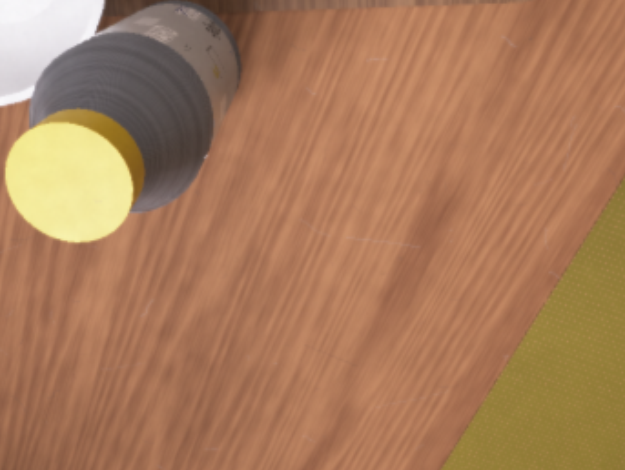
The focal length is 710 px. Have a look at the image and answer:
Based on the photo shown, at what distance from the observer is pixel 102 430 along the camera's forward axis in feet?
1.282

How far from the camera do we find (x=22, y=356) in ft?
1.217

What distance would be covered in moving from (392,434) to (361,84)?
194mm

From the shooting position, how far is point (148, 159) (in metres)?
0.188

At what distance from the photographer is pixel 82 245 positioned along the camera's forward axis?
34.5 centimetres

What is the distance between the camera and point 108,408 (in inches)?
15.14

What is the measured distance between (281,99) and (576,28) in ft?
0.422

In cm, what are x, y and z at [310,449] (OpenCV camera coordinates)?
(-0.1, 12.1, 39.5)

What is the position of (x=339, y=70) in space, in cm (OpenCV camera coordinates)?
(1.2, -7.1, 31.1)

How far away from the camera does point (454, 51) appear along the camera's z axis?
307 millimetres

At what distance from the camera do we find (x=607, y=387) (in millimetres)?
1312

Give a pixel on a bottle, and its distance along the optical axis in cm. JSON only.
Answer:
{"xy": [124, 121], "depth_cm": 18.3}

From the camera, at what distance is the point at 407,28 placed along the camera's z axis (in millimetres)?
303
